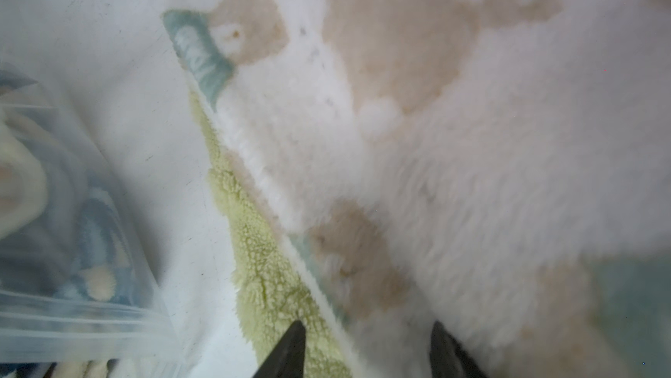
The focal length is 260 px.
The green fleece cloth at pixel (274, 298) lies ahead of the gripper tips, along the gripper axis, by 33 mm.
The TCP must translate sideways to align with the green fleece cloth at pixel (274, 298), by 47 mm left.
